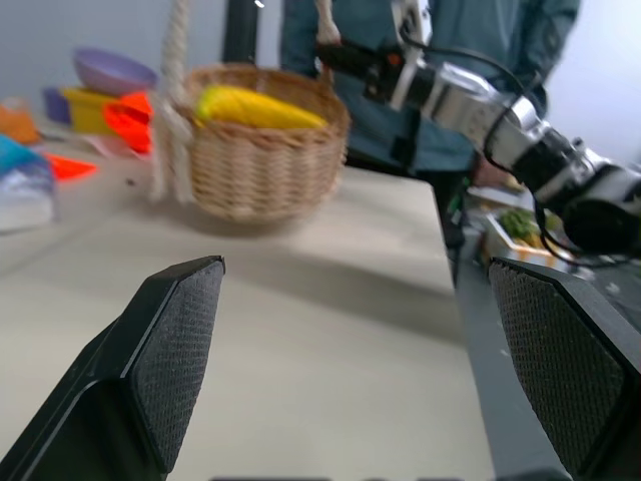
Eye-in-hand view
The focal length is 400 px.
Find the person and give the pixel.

<466, 28>

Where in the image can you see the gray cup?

This image doesn't seem to have a gray cup in it.

